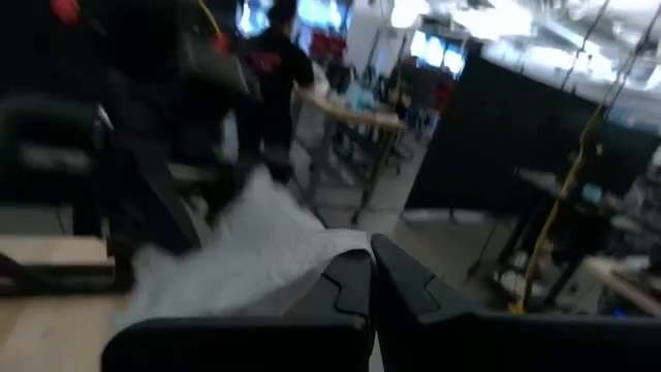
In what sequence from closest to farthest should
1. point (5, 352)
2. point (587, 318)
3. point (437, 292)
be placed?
point (587, 318) → point (437, 292) → point (5, 352)

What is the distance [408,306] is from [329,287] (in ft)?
0.052

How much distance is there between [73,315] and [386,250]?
0.735 metres

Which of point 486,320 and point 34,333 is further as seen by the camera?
point 34,333

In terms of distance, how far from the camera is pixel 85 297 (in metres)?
0.635

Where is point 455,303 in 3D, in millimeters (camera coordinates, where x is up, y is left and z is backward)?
(-21, -22, -61)

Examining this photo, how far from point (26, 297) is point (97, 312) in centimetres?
12.6

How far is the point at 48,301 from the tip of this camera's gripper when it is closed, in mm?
757

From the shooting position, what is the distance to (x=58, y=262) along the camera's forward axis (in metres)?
0.645

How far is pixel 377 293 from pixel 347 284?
0.055ft

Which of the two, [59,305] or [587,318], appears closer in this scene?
[587,318]

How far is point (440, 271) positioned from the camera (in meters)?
2.414

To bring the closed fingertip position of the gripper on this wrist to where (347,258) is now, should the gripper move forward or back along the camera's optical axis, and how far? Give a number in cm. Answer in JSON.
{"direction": "back", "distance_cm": 2.7}

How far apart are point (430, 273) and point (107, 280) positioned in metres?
0.757

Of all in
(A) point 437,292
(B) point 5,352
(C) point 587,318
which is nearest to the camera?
(C) point 587,318

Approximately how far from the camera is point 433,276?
7.2cm

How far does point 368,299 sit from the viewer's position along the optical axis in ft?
0.209

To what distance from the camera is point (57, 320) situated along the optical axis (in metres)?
0.582

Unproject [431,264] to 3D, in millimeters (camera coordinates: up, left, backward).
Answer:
(-557, -702, -2458)

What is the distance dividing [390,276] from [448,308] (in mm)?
17

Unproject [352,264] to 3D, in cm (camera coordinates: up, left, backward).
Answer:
(-1.8, -0.4, -7.9)

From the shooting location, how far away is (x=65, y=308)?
0.605 meters

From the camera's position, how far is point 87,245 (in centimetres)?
70.2

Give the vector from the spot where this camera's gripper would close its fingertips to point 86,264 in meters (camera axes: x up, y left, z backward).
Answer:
(-0.130, 0.497, -0.541)

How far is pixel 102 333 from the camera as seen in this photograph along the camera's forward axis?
586 mm
